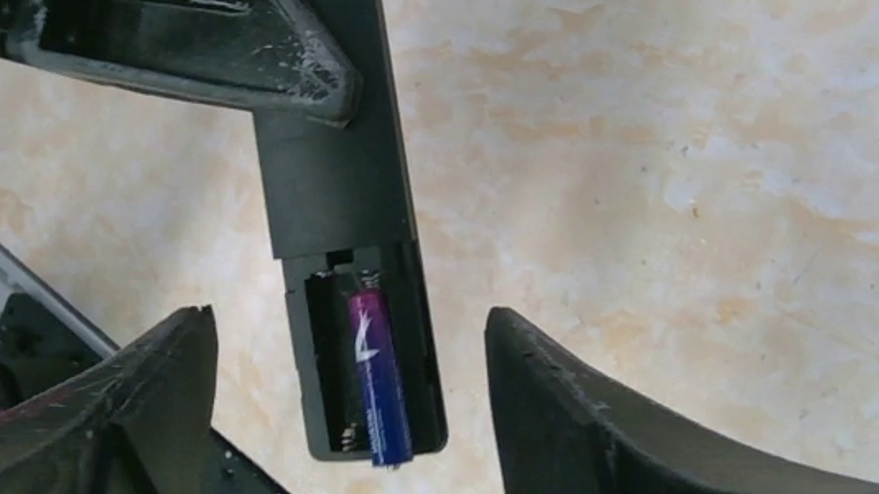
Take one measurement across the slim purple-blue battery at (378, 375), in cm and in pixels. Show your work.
Physical size ~ 4.7 cm
Edge pixels: (362, 277), (394, 467)
Size in the image = sqrt((394 - 362)**2 + (467 - 277)**2) = 193 px
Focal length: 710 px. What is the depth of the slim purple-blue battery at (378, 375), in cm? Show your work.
Distance from the camera = focal length * physical size / size in the image = 710 * 4.7 / 193 = 17.3 cm
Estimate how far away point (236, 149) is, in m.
0.456
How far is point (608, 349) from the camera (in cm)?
33.4
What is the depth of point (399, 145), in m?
0.181
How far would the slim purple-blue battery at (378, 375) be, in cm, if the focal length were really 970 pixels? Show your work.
Distance from the camera = focal length * physical size / size in the image = 970 * 4.7 / 193 = 23.6 cm
